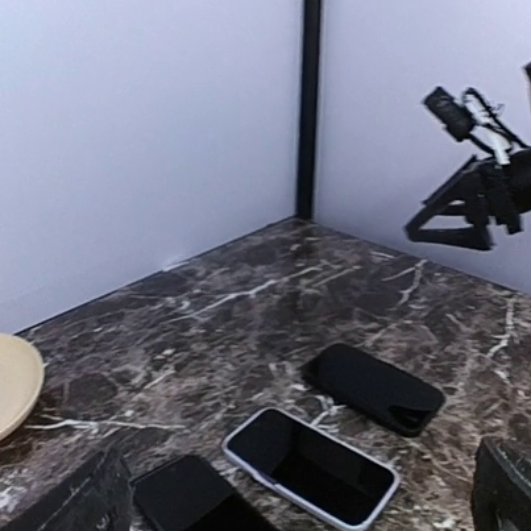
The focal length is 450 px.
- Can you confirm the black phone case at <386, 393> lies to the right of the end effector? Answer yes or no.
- Yes
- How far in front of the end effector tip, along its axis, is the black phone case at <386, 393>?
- 28.2 centimetres
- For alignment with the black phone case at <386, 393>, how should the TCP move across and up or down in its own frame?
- 9.5 centimetres right, then 24.6 centimetres down
